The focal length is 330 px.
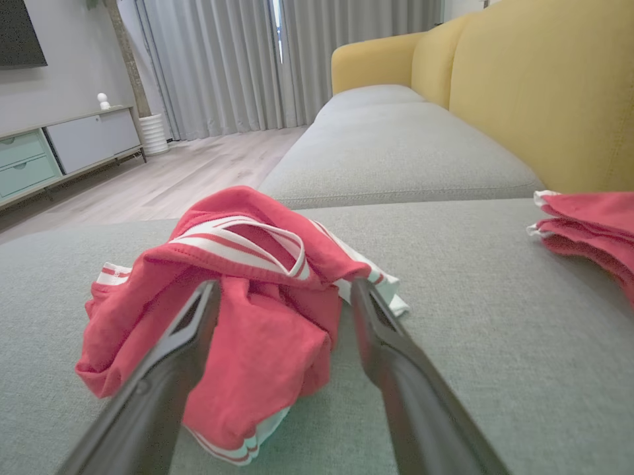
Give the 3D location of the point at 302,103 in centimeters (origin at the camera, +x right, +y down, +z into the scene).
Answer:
(-16.4, -144.1, 364.0)

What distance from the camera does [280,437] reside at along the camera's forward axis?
0.171m

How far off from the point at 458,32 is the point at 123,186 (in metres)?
2.204

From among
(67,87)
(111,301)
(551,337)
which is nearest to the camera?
(111,301)

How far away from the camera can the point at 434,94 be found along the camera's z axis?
1.657 meters

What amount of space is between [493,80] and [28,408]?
1.177 metres

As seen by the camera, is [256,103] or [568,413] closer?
[568,413]

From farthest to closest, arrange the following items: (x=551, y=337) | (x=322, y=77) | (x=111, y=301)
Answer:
1. (x=322, y=77)
2. (x=551, y=337)
3. (x=111, y=301)

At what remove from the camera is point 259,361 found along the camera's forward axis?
0.139m

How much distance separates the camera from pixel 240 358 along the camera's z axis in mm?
141

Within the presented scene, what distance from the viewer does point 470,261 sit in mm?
298

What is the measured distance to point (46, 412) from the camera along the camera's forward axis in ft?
0.620

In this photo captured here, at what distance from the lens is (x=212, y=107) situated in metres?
3.746

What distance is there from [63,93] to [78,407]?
126.18 inches

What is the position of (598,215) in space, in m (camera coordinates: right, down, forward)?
(0.202, -0.015, 0.253)

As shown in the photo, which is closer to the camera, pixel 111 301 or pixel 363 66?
pixel 111 301

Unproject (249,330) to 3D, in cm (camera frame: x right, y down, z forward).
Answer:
(-3.1, 4.2, 14.4)

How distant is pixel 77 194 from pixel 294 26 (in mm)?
2588

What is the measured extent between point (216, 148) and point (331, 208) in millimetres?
2941

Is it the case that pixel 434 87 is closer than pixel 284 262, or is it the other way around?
pixel 284 262

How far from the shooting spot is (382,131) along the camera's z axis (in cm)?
92.1

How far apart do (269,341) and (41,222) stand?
2.294 metres

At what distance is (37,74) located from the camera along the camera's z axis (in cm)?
224.5
